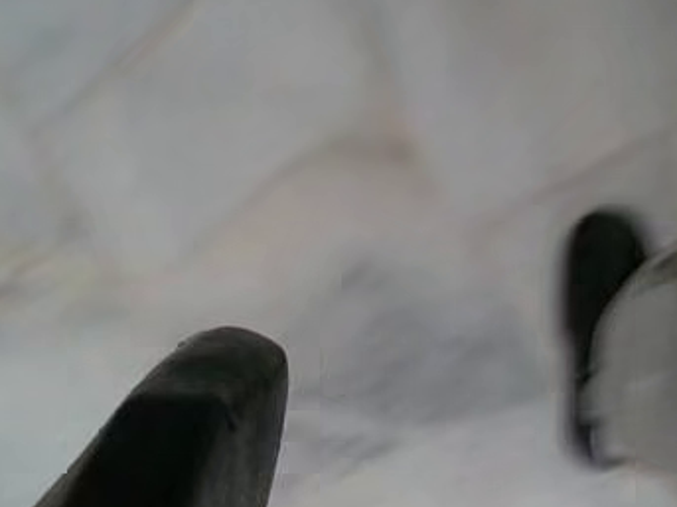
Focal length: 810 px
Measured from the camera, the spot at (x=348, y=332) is 0.621 meters away.
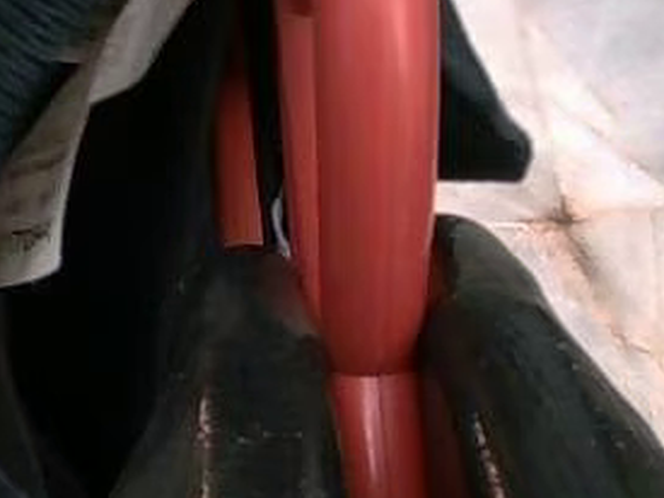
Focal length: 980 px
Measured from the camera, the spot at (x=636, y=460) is 0.063 meters away.
